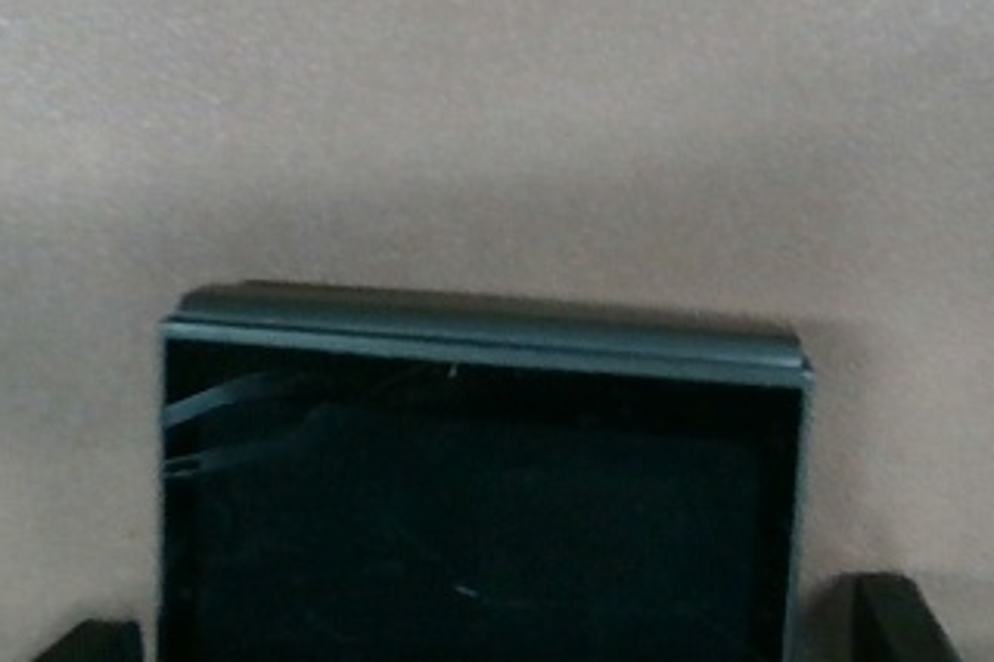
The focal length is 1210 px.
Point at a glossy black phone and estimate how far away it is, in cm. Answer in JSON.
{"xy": [476, 629], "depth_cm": 13.3}
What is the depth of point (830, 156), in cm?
14.0
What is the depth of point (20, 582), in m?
0.153
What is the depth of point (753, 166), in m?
0.141
